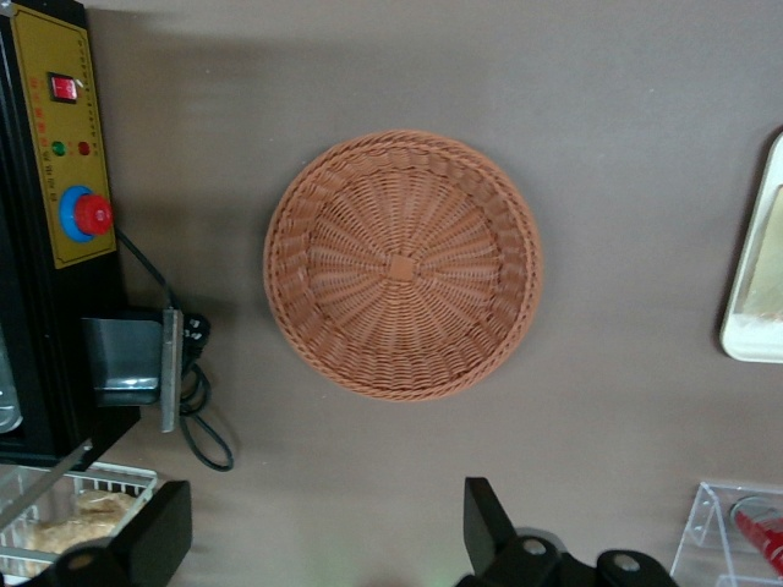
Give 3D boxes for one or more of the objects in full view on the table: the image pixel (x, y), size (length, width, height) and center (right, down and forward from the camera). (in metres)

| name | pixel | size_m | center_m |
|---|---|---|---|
| round brown wicker basket | [400, 265] | [0.281, 0.280, 0.059] | [0.010, -0.025, 0.524] |

